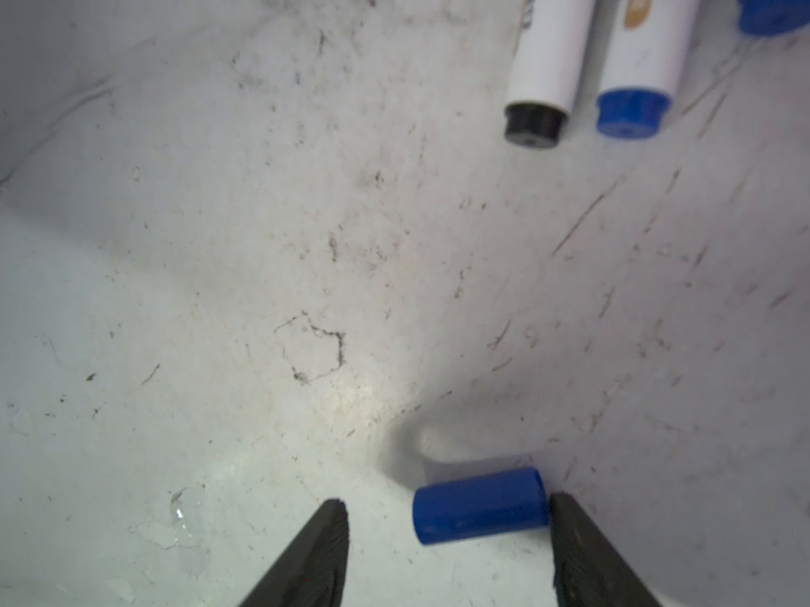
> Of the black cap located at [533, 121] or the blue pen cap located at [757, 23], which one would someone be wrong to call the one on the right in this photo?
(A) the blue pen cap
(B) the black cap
B
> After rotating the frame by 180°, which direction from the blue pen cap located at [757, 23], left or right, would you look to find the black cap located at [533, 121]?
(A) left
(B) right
B
